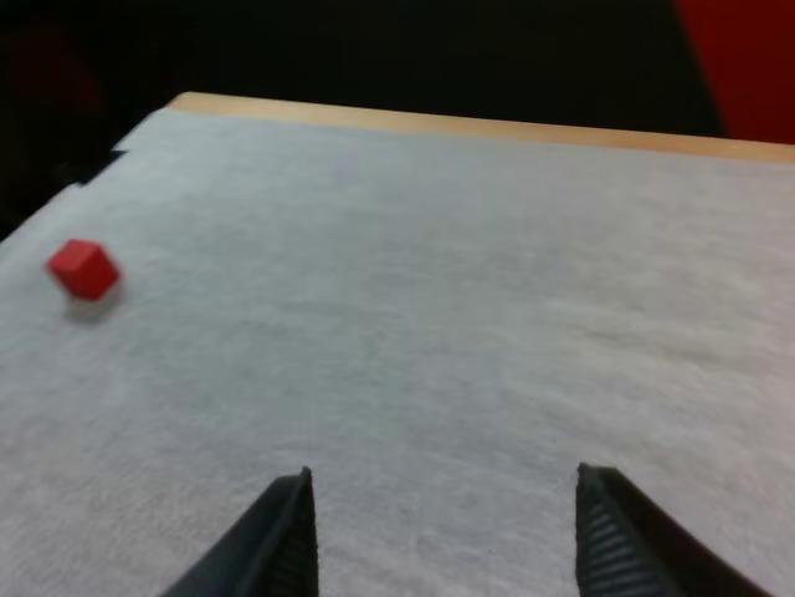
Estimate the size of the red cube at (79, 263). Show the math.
Real span ≈ 5.4 cm
Edges: (62, 246), (106, 290)
Apparent span = √((106 − 62)² + (290 − 246)²) = 62 px
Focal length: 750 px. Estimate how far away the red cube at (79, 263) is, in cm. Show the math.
Depth = focal length × real span / apparent span = 750 × 5.4 / 62 = 65.3 cm
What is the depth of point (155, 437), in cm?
56.6
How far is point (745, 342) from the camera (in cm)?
51.6
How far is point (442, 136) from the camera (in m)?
0.778
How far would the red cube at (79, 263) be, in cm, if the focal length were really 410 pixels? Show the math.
Depth = focal length × real span / apparent span = 410 × 5.4 / 62 = 35.7 cm
